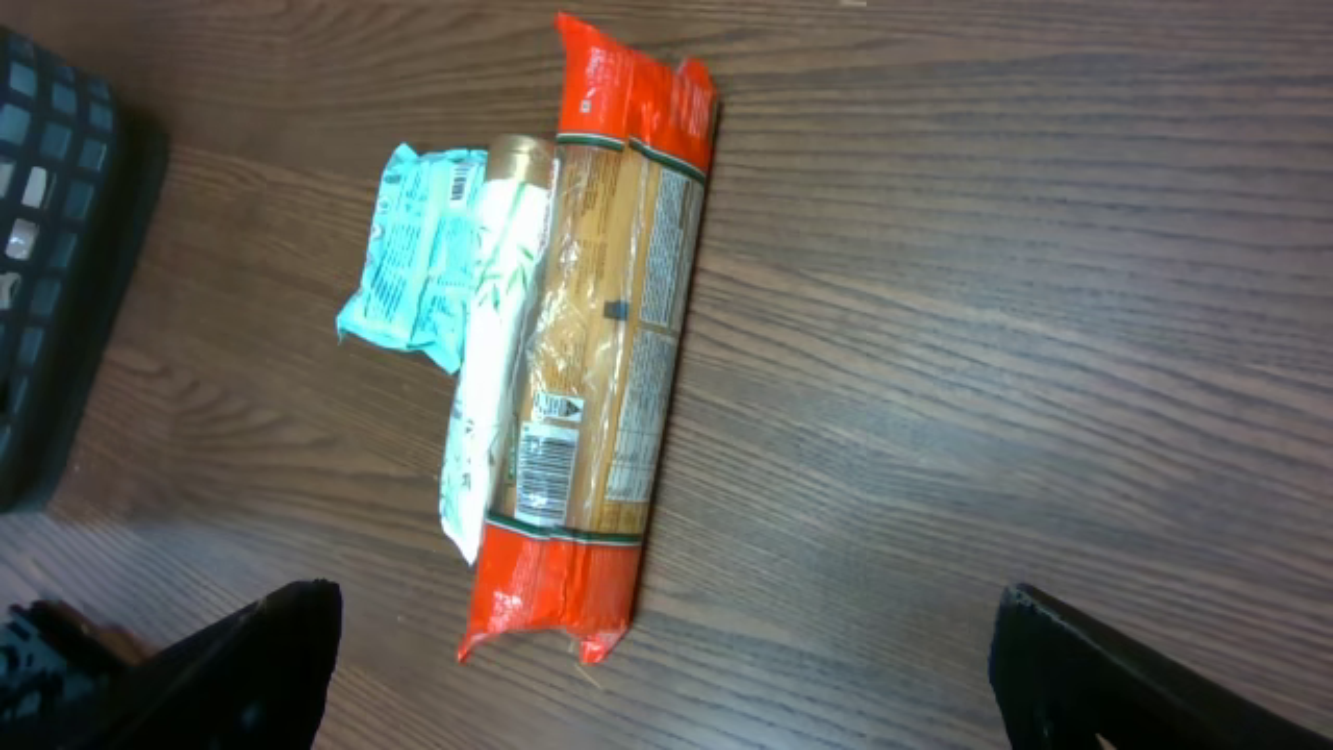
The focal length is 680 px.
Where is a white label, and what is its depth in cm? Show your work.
Pixel: (655, 346)
Edge pixels: (626, 500), (658, 334)
Size in the image = sqrt((658 - 626)^2 + (500 - 334)^2) = 169 px
Actual size: about 8.0 cm
Distance = focal length * actual size / size in the image = 680 * 8.0 / 169 = 32.2 cm
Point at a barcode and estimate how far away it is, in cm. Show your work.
Pixel: (548, 444)
Edge pixels: (537, 523), (549, 426)
Size in the image = sqrt((549 - 537)^2 + (523 - 426)^2) = 98 px
Actual size: about 4.3 cm
Distance = focal length * actual size / size in the image = 680 * 4.3 / 98 = 29.8 cm
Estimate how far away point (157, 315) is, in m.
0.510
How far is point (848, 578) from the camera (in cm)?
30.2
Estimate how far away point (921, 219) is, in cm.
31.0
